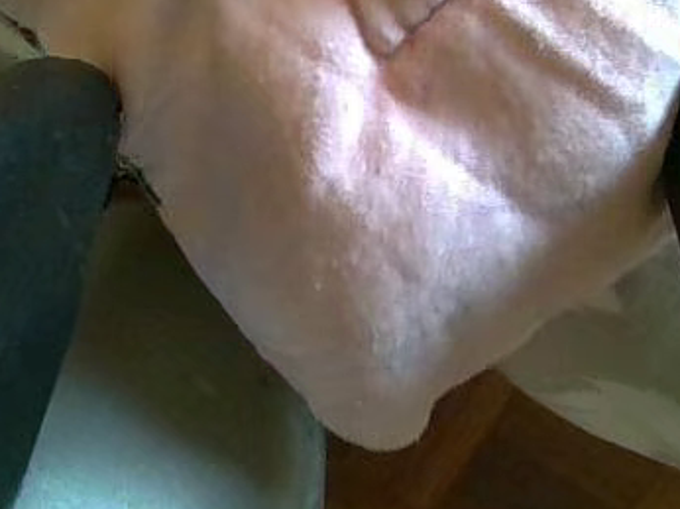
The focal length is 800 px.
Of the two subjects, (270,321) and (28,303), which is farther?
(270,321)

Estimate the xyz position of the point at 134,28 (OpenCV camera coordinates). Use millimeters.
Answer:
(-23, -25, 87)

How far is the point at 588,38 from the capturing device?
0.253ft

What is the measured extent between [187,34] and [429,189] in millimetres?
31

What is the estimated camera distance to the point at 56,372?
0.082 m

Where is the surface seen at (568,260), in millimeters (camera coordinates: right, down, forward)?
(27, 1, 92)

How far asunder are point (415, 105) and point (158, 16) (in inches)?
1.18

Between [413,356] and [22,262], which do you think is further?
[413,356]

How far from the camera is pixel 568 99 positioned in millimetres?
79

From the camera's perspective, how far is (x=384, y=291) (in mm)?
88

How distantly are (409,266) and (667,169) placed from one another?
3.2cm

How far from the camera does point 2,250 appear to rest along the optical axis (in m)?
0.066

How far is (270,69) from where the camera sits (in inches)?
3.17

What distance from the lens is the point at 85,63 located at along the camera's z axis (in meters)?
0.090

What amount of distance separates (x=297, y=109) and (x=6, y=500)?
0.152 ft

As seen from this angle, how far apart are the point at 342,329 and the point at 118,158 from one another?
0.035 m

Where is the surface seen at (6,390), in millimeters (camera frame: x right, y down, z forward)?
(-29, 12, 70)

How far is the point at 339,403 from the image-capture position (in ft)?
0.329

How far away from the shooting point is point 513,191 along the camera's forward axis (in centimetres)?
8.5

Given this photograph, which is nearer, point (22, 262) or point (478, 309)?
point (22, 262)

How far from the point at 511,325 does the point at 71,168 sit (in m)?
0.054
